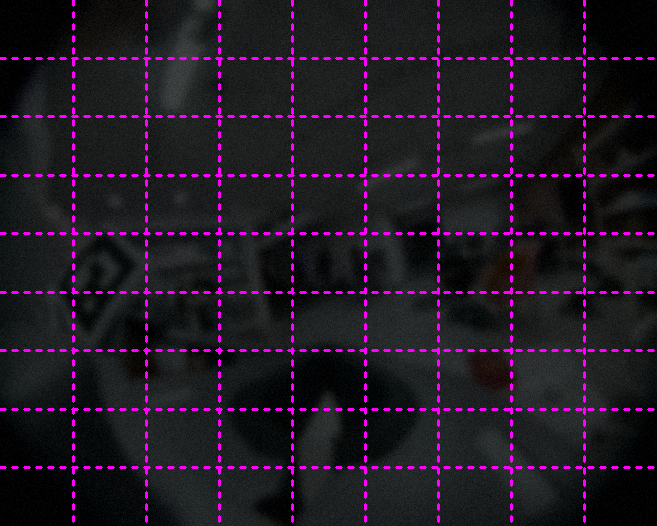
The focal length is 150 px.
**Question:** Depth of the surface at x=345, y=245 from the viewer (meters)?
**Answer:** About 5.32 m.

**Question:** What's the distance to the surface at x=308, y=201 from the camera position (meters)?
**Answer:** 3.62 m.

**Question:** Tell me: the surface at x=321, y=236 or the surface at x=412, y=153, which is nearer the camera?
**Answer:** The surface at x=412, y=153.

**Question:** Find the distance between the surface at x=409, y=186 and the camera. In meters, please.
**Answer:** About 3.94 m from the camera.

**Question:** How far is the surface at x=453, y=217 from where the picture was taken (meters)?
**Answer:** It's about 4.59 m away.

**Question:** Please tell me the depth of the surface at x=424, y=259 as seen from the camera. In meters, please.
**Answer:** About 5.55 m.

